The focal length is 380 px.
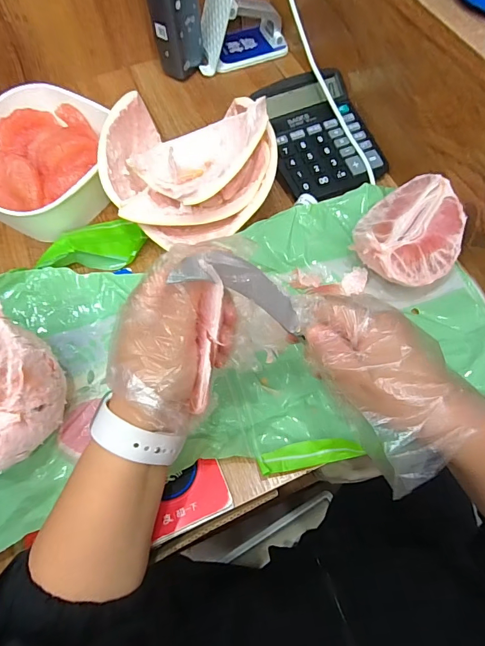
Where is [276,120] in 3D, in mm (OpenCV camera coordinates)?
(42, -232, 471)

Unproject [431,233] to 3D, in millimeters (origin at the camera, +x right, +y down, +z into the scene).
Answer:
(177, -81, 361)

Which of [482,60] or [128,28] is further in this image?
[128,28]

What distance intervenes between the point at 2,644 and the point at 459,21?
0.536 metres

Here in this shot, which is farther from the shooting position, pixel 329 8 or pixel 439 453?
pixel 329 8

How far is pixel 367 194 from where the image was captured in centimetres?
40.9

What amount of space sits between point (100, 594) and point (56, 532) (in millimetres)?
47

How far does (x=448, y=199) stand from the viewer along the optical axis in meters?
0.370

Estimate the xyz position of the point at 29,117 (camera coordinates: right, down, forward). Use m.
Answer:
(-0.242, -0.232, 0.476)

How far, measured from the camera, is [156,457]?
0.236 meters

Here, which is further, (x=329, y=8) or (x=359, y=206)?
(x=329, y=8)

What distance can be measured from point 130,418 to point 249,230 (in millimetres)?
240

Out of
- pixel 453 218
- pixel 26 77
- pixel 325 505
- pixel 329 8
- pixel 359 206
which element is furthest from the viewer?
pixel 325 505

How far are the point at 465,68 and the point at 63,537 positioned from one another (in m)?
0.454

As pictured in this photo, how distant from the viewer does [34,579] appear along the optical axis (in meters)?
0.224

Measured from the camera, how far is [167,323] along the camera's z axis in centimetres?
22.5

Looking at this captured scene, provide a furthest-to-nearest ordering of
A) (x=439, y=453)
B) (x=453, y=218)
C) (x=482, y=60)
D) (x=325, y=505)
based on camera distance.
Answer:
1. (x=325, y=505)
2. (x=453, y=218)
3. (x=482, y=60)
4. (x=439, y=453)

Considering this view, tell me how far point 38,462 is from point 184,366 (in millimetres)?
187

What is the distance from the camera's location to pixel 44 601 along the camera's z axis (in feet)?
0.708

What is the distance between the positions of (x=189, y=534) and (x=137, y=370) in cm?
15.9

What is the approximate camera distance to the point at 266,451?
11.76 inches

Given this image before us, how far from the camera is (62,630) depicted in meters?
0.206

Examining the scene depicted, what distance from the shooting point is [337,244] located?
40.6cm
